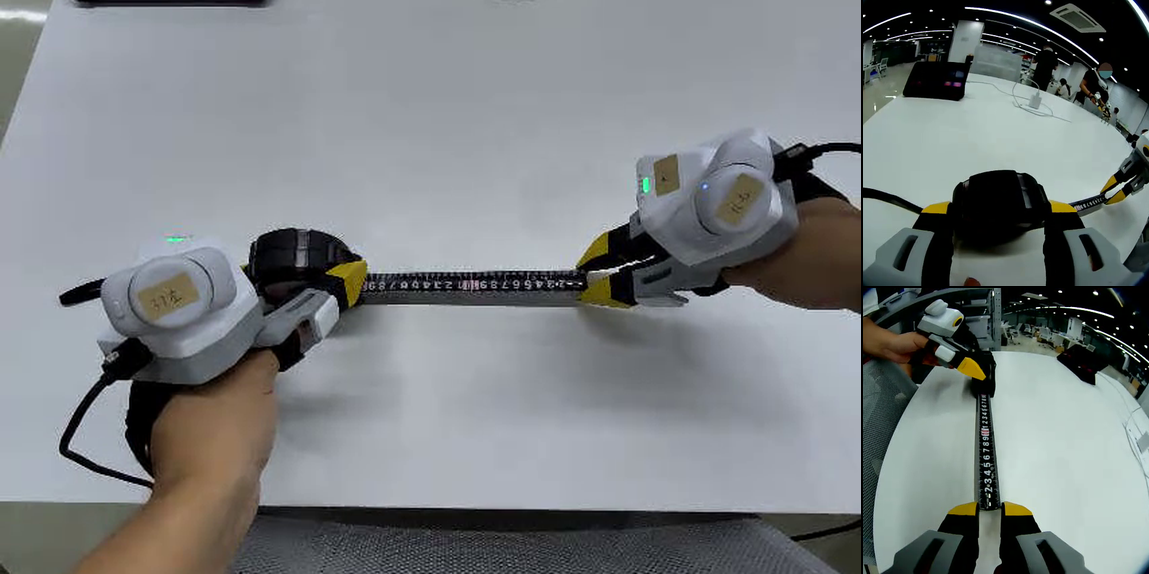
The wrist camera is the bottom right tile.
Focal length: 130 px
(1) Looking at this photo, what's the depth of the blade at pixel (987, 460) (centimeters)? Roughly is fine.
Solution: It's roughly 15 centimeters from the lens.
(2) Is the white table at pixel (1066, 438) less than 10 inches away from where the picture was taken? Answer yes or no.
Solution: yes
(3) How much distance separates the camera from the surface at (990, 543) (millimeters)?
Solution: Roughly 97 millimeters from the viewpoint.
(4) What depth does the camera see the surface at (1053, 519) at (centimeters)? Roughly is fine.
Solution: 12 centimeters from the camera.
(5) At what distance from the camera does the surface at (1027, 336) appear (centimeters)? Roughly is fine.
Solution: Its depth is about 384 centimeters.
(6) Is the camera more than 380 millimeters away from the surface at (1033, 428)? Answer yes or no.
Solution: no
